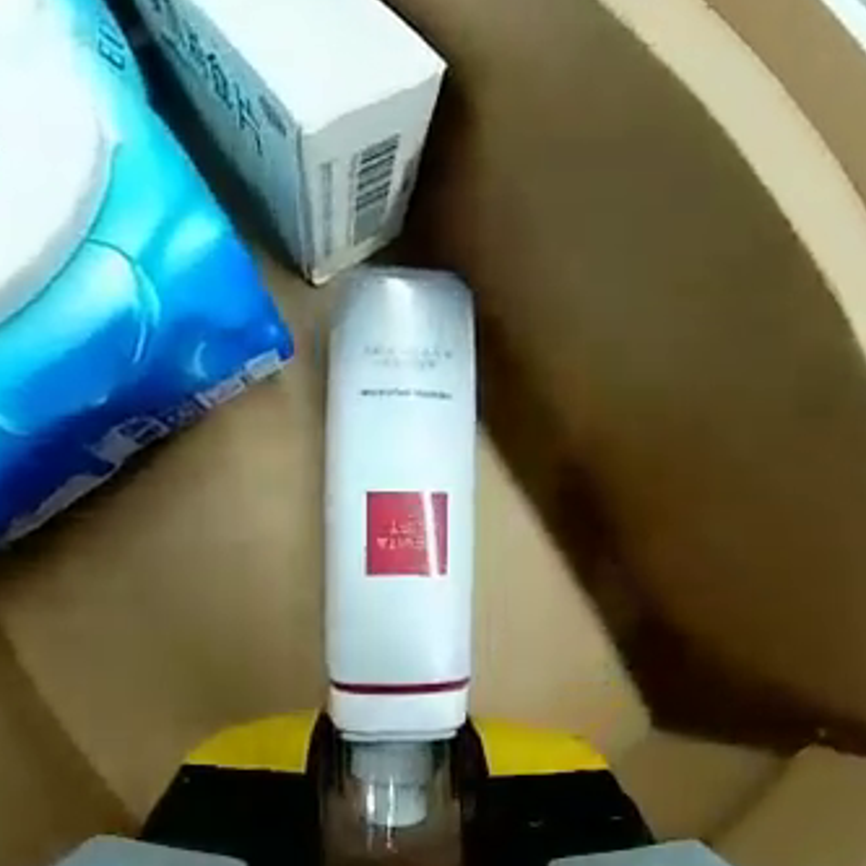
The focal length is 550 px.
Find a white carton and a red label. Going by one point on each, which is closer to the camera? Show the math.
White carton: at (310, 84), depth ≈ 6.7 cm
Red label: at (406, 529), depth ≈ 9.8 cm
Depths: 6.7 < 9.8
Closer: white carton
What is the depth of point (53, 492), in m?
0.10
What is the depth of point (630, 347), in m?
0.09
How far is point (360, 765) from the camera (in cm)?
10.4
